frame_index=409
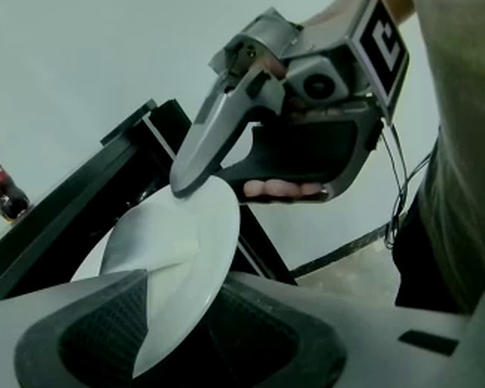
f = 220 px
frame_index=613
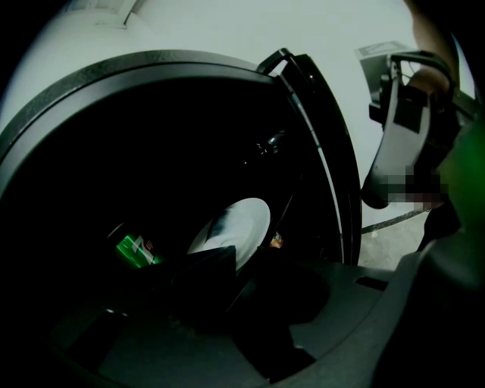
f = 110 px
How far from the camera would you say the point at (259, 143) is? 6.4 in.
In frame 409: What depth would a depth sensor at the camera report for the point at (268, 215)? 34.9 in.
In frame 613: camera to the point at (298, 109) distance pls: 5.7 in.
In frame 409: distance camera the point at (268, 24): 5.3 in.
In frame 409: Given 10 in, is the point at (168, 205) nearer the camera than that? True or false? True.
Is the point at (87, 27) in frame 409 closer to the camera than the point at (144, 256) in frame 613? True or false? False.
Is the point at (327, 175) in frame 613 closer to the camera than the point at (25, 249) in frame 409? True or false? False.
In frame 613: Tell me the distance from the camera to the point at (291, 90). 5.6 in.
